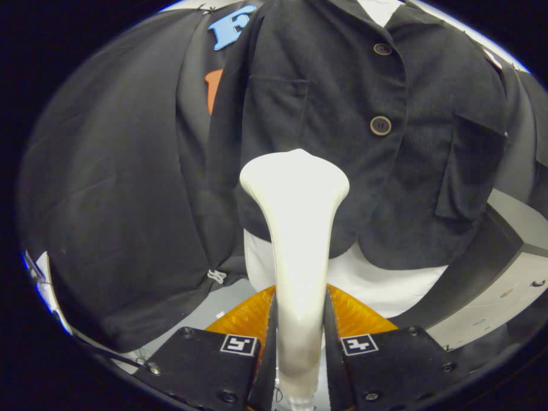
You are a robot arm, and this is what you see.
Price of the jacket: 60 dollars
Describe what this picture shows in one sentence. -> A gripper with black and orange fingers holds a smooth white object with a flared top, in front of a dark buttoned jacket and dark fabric.
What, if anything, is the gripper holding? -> A smooth white object with a flared top
Please identify which of the white form @ (371, 280) and the surface at (259, 341) is nearest the camera. Answer in JSON. -> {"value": "surface at (259, 341)"}
the depth at the surface at (177, 143), in mm? Answer in JSON. -> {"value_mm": 775}
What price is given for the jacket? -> 60 dollars
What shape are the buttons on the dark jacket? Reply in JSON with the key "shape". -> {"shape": "round"}
